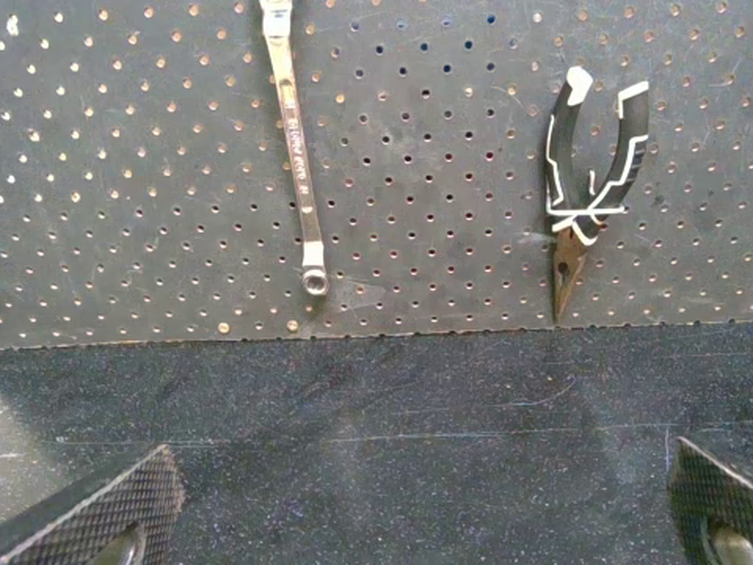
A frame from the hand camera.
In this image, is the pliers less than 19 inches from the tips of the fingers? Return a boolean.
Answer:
true
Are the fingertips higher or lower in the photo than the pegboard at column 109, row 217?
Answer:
lower
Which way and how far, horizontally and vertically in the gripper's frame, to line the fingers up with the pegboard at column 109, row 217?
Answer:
left 8.6 inches, then down 1.5 inches
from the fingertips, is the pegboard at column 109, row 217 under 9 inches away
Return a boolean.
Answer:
false
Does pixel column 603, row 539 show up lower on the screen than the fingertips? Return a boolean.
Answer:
true
